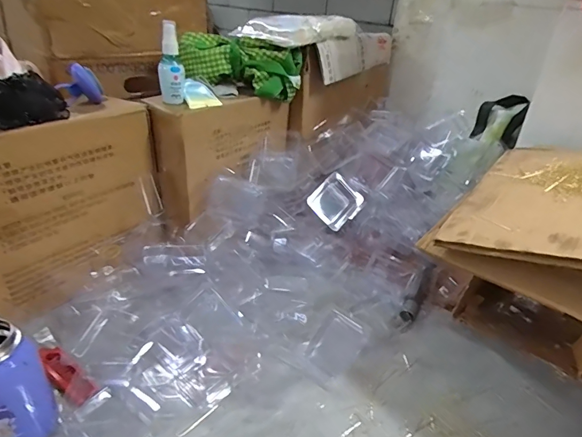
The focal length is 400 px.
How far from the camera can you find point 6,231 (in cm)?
53.2

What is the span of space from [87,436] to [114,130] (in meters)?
0.409

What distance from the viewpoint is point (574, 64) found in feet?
2.258

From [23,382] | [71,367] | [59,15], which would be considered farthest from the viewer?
[59,15]

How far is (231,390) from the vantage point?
512 millimetres

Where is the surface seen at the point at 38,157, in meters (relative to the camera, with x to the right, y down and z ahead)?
(-0.329, -0.079, 0.533)

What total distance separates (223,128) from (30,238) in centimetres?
33.3

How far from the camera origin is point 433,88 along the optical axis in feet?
3.148

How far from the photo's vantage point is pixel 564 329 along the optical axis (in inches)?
24.30

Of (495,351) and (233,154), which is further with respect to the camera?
(233,154)

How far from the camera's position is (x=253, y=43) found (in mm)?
751

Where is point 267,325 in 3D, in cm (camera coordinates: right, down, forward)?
(-3.4, 15.5, 58.0)

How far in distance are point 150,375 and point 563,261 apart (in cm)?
49.3

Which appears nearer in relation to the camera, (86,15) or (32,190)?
(32,190)

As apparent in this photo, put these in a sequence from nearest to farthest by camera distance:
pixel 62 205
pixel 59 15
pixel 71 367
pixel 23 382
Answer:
1. pixel 23 382
2. pixel 71 367
3. pixel 62 205
4. pixel 59 15

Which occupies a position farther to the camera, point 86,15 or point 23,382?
point 86,15

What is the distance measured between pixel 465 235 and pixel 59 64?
721 millimetres

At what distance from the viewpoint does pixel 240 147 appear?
2.479 feet

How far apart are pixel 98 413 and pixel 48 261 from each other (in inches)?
9.66

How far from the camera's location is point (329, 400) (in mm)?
507

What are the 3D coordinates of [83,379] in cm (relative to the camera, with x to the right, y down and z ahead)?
(-25.2, 19.5, 49.1)

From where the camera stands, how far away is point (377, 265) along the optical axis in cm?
72.6

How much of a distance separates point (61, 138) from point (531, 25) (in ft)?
2.917
